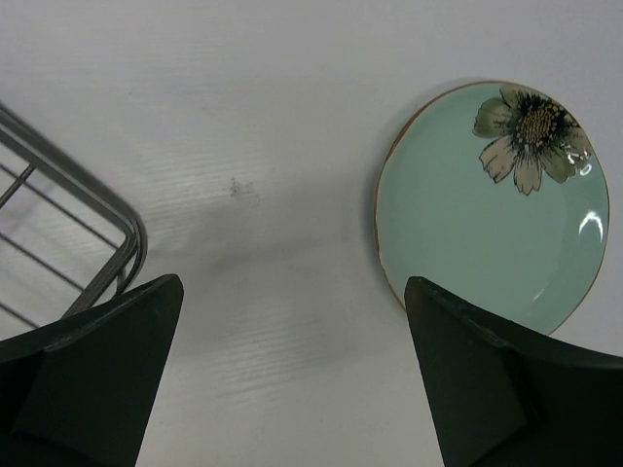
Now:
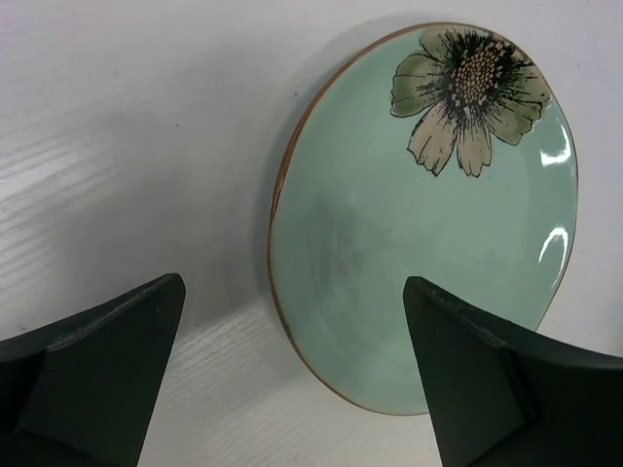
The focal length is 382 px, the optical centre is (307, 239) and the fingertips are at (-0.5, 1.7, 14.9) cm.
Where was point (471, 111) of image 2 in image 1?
[529, 148]
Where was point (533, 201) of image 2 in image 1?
[570, 231]
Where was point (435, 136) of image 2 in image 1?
[500, 156]
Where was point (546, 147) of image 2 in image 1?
[585, 191]
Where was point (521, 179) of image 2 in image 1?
[562, 210]
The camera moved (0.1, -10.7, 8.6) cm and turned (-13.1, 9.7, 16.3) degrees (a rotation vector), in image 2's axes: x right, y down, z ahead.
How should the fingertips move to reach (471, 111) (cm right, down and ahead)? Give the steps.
Same point in image 1: (529, 148)
Lens distortion: small
Without the rotation = (529, 148) rotated by (13.1, -9.7, -16.3) degrees = (421, 7)
Shift in y = 7 - 111 = -104 px
Pixels from centre = 7 - 239 = -232 px
Depth = (focal length * move down - pixels from centre * move ahead) / shift = (382 * (-10.7) - (-232) * 8.6) / (-104) = (-4087.4 - (-1995.2)) / (-104) = -2092.2 / (-104) = 20.1 cm
Right of the camera = (x - centre x) * depth / focal length = (471 - 307) * 20.1 / 382 = 8.6 cm
Down from the camera = (y - centre y) * depth / focal length = (111 - 239) * 20.1 / 382 = -6.7 cm
From the fingertips = (right, down, depth) - fingertips = (8.6, -6.7, 20.1) - (-0.5, 1.7, 14.9) = (9.1, -8.4, 5.2) cm
Would the fingertips close on that exact spot? no
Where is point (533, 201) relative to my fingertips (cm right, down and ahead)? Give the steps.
Same point in image 1: (570, 231)
Lens distortion: small
Without the rotation = (570, 231) rotated by (13.1, -9.7, -16.3) degrees = (471, 85)
Shift in y = 85 - 201 = -116 px
Pixels from centre = 85 - 239 = -154 px
Depth = (focal length * move down - pixels from centre * move ahead) / shift = (382 * (-10.7) - (-154) * 8.6) / (-116) = (-4087.4 - (-1324.4)) / (-116) = -2763 / (-116) = 23.8 cm
Right of the camera ≈ 14.2 cm
Down from the camera ≈ -2.4 cm
From the fingertips = (right, down, depth) - fingertips = (14.2, -2.4, 23.8) - (-0.5, 1.7, 14.9) = (14.7, -4.1, 8.9) cm
Would the fingertips close on that exact spot? no
